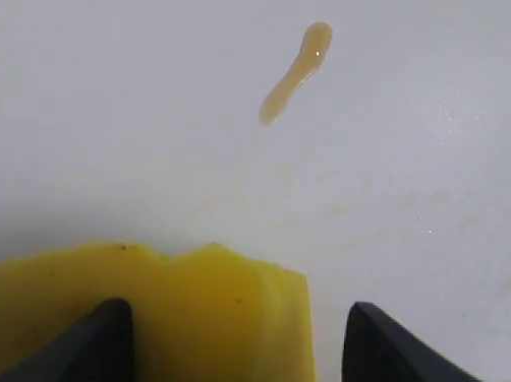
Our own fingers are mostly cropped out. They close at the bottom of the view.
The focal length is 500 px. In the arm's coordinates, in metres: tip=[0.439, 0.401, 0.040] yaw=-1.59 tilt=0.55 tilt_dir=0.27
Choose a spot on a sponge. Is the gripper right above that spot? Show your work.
Sponge: at (204, 295)
Where the gripper would land: (239, 364)
Gap right in the picture ≈ -0.008 m
Gap up in the picture ≈ 0.016 m
Picture right, in the arm's axes = (cos(yaw), sin(yaw)) = (cos(-1.59), sin(-1.59)) = (-0.019, -1.000)
Picture up, in the arm's axes = (-sin(yaw), cos(yaw)) = (1.000, -0.019)
Move = gap right × picture right + gap up × picture up = -0.008 × (-0.019, -1.000) + 0.016 × (1.000, -0.019) = (0.016, 0.008) m
Target = tip + move = (0.439, 0.401) + (0.016, 0.008) = (0.455, 0.409) m
Distance to move = √(0.016² + 0.008²) = 0.018 m
Lined up (within 0.02 m)? 0.018 < 0.02, so yes
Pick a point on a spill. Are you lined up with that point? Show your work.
Spill: at (295, 74)
Where the gripper would land: (239, 364)
Gap right in the picture ≈ 0.012 m
Gap up in the picture ≈ 0.100 m
Picture right, in the arm's axes = (cos(yaw), sin(yaw)) = (cos(-1.59), sin(-1.59)) = (-0.019, -1.000)
Picture up, in the arm's axes = (-sin(yaw), cos(yaw)) = (1.000, -0.019)
Move = gap right × picture right + gap up × picture up = 0.012 × (-0.019, -1.000) + 0.100 × (1.000, -0.019) = (0.100, -0.014) m
Target = tip + move = (0.439, 0.401) + (0.100, -0.014) = (0.539, 0.387) m
Distance to move = √(0.100² + (-0.014)²) = 0.101 m
Lined up (within 0.02 m)? 0.101 ≥ 0.02, so no
